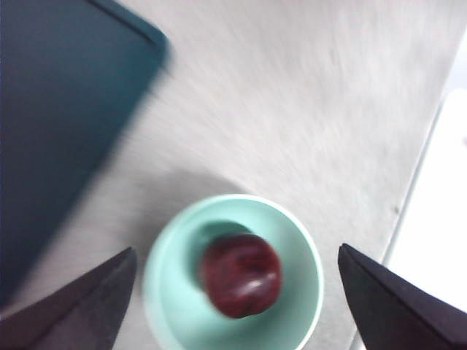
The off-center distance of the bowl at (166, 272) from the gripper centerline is 5.4 centimeters left.
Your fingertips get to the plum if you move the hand 0.1 centimeters right, 7.1 centimeters down and 8.2 centimeters forward.
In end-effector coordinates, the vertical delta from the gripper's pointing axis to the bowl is 8.1 centimeters down.
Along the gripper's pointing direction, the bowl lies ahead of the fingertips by 9.8 centimeters.
